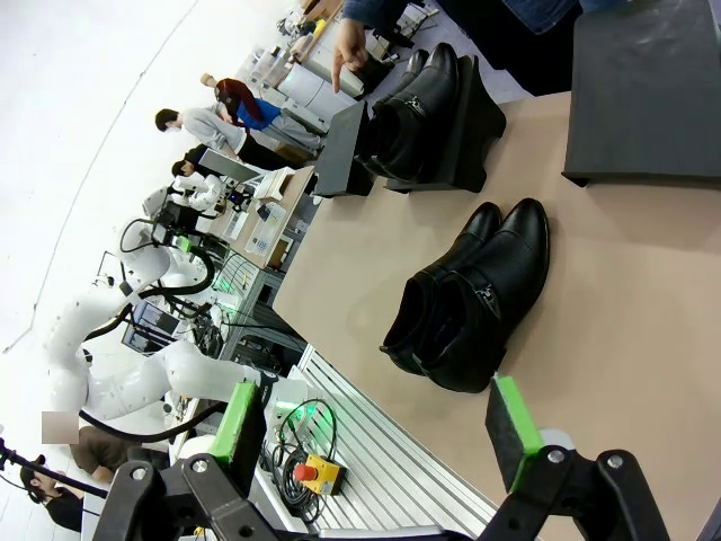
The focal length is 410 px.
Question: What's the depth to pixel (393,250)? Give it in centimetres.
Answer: 79.7 centimetres

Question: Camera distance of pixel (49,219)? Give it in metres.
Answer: 2.913 metres

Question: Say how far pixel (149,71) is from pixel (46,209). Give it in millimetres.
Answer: 1570 millimetres

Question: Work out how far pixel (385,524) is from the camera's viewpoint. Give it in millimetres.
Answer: 669 millimetres

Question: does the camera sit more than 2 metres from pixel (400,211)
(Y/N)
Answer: N

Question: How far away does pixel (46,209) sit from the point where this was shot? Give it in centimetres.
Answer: 288.3 centimetres

